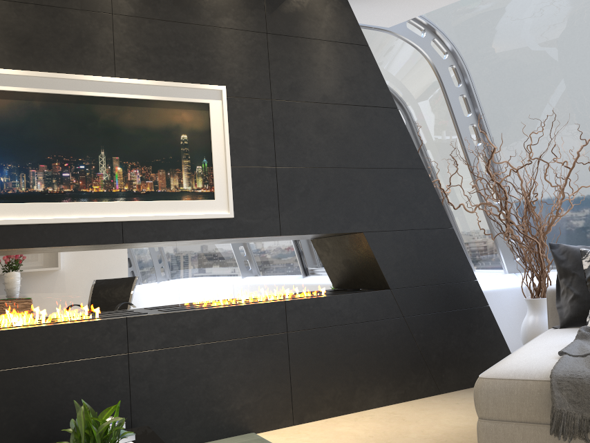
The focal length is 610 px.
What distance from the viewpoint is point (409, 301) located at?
4.24 meters

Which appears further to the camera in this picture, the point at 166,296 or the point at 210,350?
the point at 166,296

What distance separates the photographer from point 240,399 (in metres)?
3.61

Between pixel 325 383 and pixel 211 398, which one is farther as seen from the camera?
pixel 325 383

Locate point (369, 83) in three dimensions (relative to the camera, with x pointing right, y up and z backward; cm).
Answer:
(52, 96, -425)

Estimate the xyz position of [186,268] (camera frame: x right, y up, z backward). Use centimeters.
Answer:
(-69, -30, -392)

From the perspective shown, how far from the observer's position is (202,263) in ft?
13.0

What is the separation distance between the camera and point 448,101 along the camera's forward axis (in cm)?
580

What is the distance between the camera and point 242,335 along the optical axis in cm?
365

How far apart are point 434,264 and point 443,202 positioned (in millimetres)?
1434

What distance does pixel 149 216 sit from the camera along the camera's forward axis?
3.44 metres

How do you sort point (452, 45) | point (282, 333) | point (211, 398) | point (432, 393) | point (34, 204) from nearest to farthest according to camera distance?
point (34, 204)
point (211, 398)
point (282, 333)
point (432, 393)
point (452, 45)

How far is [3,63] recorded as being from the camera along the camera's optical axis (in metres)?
3.19

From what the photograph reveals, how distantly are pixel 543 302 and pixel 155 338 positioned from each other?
3.03 meters

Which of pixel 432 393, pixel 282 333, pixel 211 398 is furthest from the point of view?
pixel 432 393

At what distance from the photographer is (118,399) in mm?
3302

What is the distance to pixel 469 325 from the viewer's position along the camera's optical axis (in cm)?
447

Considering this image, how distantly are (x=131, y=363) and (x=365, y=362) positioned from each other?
1523 mm

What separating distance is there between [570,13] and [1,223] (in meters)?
4.63

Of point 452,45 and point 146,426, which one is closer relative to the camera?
point 146,426

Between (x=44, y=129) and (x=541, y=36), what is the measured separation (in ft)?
13.9

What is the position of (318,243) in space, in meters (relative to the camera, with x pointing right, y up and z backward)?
(0.17, -0.16, -4.38)

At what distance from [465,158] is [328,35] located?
2.17 metres
